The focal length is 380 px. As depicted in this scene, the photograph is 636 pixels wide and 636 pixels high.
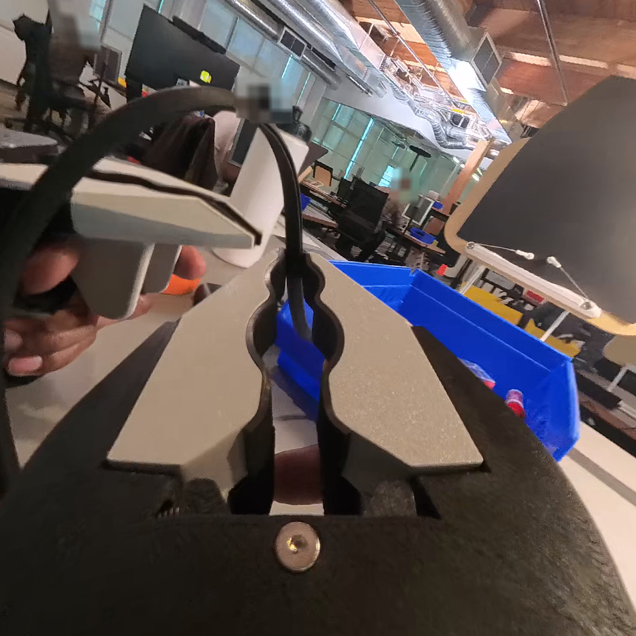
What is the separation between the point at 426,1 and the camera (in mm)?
3137

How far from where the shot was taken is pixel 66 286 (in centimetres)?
15.3

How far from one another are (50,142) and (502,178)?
0.696m

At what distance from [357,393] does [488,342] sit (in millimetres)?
468

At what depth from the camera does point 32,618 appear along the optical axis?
0.045 metres

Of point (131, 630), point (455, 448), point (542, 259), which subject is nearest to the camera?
point (131, 630)

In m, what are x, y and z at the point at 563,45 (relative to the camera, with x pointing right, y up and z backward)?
(2.583, 2.891, -3.884)

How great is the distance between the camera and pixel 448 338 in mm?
523

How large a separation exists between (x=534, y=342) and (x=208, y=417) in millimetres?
494

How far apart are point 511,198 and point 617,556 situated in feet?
1.688

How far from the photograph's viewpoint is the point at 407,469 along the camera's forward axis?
6.7cm

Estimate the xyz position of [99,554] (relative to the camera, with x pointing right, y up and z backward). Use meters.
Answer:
(-0.029, -0.031, -0.051)

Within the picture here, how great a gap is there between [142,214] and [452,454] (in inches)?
4.74

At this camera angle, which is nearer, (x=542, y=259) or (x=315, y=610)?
(x=315, y=610)

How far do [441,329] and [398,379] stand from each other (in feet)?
1.534

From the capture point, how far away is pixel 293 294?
0.140 metres

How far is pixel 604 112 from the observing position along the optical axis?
0.636 meters

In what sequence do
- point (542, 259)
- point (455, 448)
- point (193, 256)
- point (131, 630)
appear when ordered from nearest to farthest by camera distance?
1. point (131, 630)
2. point (455, 448)
3. point (193, 256)
4. point (542, 259)

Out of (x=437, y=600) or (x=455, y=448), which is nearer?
(x=437, y=600)

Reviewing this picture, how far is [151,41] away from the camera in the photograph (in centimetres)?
419.8

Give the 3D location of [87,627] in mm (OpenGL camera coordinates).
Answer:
(-27, -35, -45)

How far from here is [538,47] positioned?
4023 millimetres

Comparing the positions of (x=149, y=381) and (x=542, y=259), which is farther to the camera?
(x=542, y=259)
